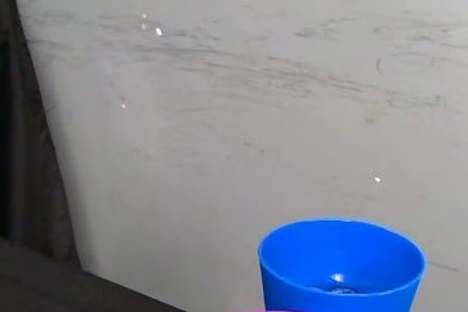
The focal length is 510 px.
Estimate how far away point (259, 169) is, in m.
0.68
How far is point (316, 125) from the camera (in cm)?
60.1
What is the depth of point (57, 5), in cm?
75.6
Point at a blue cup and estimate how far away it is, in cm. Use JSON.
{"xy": [352, 273], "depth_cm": 22.2}
